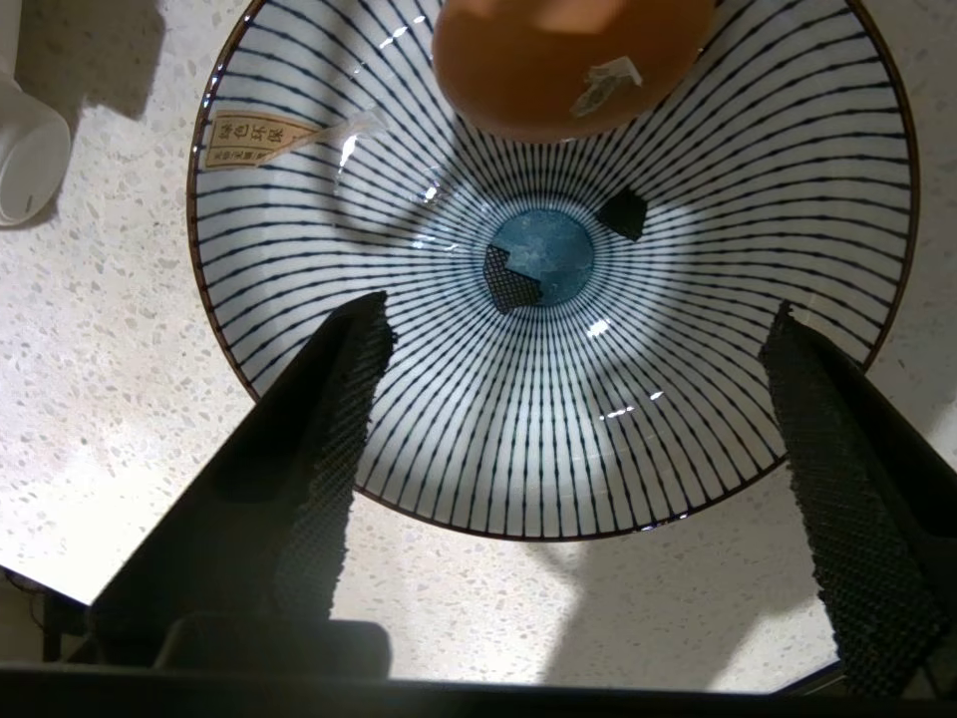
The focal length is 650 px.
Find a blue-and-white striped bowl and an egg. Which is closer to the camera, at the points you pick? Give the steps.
Blue-and-white striped bowl: pixel (573, 417), depth ≈ 21.8 cm
Egg: pixel (555, 68), depth ≈ 12.2 cm
Comparison: 12.2 < 21.8
Closer: egg
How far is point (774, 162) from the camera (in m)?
0.17
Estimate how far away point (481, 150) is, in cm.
17.5
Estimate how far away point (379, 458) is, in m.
0.21
